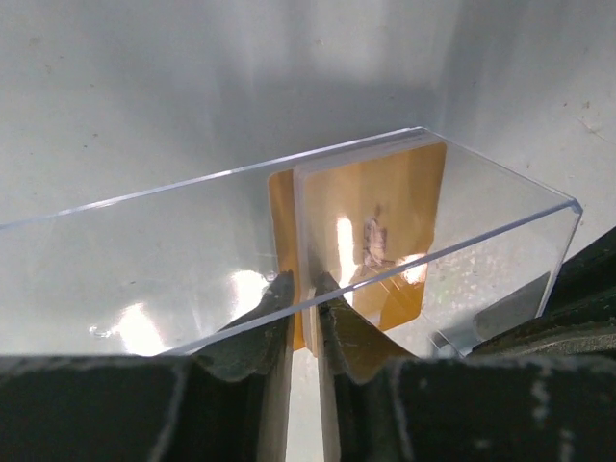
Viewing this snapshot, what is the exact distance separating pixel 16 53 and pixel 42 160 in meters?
0.031

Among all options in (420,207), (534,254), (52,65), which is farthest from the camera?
(534,254)

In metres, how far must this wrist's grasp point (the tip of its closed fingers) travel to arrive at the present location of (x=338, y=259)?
0.015

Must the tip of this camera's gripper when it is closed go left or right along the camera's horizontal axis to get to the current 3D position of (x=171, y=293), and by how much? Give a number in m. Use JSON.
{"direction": "left", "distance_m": 0.053}

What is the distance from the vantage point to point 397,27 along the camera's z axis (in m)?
0.129

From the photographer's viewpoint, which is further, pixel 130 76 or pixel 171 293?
pixel 171 293

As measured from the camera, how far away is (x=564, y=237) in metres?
0.203

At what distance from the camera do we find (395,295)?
0.171m

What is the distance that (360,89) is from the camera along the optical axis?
0.137 meters

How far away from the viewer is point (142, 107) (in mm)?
125

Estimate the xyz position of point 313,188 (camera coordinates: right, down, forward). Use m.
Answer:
(0.002, -0.015, 0.141)

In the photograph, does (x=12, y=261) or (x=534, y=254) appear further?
(x=534, y=254)

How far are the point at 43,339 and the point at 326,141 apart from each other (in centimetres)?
13.6

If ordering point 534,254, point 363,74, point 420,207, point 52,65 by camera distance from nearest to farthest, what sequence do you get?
1. point 52,65
2. point 363,74
3. point 420,207
4. point 534,254

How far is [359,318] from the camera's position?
10.2 cm

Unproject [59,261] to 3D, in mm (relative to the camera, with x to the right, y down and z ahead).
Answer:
(-89, 11, 147)

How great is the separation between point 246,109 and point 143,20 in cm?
3.7

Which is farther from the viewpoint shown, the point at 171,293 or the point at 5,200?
the point at 171,293

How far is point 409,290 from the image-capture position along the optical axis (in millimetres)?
174

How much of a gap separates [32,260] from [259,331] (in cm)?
10.1

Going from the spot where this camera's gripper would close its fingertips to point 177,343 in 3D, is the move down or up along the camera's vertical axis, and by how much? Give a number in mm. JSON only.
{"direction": "down", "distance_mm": 30}

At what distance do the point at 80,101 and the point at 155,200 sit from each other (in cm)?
3.8

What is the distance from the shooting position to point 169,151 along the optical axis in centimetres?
13.4

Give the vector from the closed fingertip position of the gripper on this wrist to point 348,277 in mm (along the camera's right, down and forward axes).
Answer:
(17, -2, 5)

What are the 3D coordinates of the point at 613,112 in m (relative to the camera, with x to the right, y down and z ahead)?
(0.124, -0.048, 0.166)

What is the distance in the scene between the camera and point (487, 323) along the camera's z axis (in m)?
0.152
